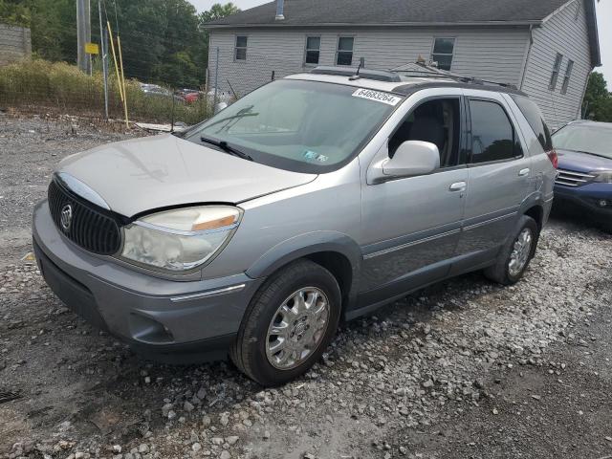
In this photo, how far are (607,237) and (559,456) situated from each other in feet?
20.0

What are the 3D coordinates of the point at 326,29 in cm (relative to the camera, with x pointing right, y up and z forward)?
(90, 876, 2159)

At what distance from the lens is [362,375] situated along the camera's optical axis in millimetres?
3217

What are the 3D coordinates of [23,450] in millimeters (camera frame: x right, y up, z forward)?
(-1311, -1027, 2291)

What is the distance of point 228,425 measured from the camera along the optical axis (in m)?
2.62

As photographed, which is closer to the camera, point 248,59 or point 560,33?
point 560,33

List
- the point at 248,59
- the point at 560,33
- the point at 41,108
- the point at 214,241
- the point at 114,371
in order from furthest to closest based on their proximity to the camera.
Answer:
the point at 248,59 > the point at 560,33 > the point at 41,108 > the point at 114,371 > the point at 214,241

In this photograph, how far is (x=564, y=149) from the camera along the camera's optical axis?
8.64m

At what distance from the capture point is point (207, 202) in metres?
2.47

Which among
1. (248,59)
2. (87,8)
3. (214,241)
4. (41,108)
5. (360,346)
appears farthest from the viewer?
(248,59)

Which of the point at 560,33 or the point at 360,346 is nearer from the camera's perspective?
the point at 360,346

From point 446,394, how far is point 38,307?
286 centimetres

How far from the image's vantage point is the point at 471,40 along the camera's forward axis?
18.0 metres

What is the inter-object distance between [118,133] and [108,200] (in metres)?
9.28

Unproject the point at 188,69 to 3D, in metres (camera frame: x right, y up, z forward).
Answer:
(-10.01, 13.69, 42.19)

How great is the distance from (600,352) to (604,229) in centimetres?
476

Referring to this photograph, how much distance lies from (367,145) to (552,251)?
15.0ft

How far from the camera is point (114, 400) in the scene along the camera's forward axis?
2.69 m

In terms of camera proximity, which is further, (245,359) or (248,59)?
(248,59)

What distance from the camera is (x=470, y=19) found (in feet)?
57.7

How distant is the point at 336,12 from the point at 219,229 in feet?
73.2

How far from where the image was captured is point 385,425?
9.16 ft

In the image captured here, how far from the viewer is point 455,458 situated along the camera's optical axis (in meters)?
2.61
